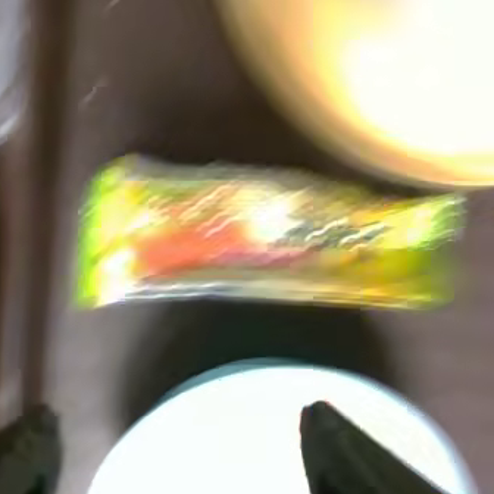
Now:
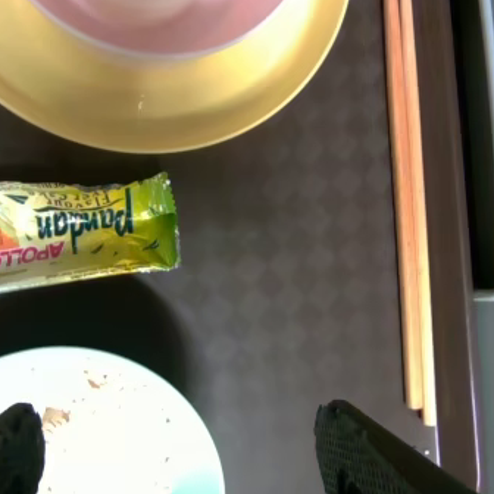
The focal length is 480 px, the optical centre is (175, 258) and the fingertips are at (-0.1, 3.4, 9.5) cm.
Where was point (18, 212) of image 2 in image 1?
[270, 213]
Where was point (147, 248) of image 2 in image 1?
[408, 278]
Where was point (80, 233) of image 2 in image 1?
[331, 247]
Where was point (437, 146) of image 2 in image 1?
out of view
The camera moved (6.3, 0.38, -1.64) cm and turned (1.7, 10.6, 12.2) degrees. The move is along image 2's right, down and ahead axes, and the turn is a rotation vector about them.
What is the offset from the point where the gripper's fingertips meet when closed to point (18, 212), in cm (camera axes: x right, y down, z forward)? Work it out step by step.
Match in image 1: (270, 213)
Lens distortion: small
Corrected for the turn = (270, 213) rotated by (-1.7, -10.6, -12.2) degrees = (171, 219)
Disparity in x = 171 - 18 = 153 px
Pixels from centre = 171 - 175 = -4 px
Depth = (focal length · move right - pixels from centre · move ahead) / disparity = (480 · 6.3 - (-4) · (-1.64)) / 153 = (3024 - 6.56) / 153 = 3017.44 / 153 = 19.7 cm
Right of the camera = (x - centre x) · depth / focal length = (18 - 175) · 19.7 / 480 = -6.4 cm
Down from the camera = (y - centre y) · depth / focal length = (212 - 258) · 19.7 / 480 = -1.9 cm
From the fingertips = (right, down, depth) - fingertips = (-6.4, -1.9, 19.7) - (-0.1, 3.4, 9.5) = (-6.3, -5.3, 10.2) cm
Between the fingers? no
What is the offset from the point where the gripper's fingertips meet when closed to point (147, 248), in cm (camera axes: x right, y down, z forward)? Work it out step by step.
Match in image 1: (408, 278)
Lens distortion: small
Corrected for the turn = (408, 278) rotated by (-1.7, -10.6, -12.2) degrees = (307, 253)
Disparity in x = 307 - 147 = 160 px
Pixels from centre = 307 - 175 = 132 px
Depth = (focal length · move right - pixels from centre · move ahead) / disparity = (480 · 6.3 - 132 · (-1.64)) / 160 = (3024 - (-216.48)) / 160 = 3240.48 / 160 = 20.3 cm
Right of the camera = (x - centre x) · depth / focal length = (147 - 175) · 20.3 / 480 = -1.2 cm
Down from the camera = (y - centre y) · depth / focal length = (248 - 258) · 20.3 / 480 = -0.4 cm
From the fingertips = (right, down, depth) - fingertips = (-1.2, -0.4, 20.3) - (-0.1, 3.4, 9.5) = (-1.1, -3.8, 10.8) cm
Between the fingers? no
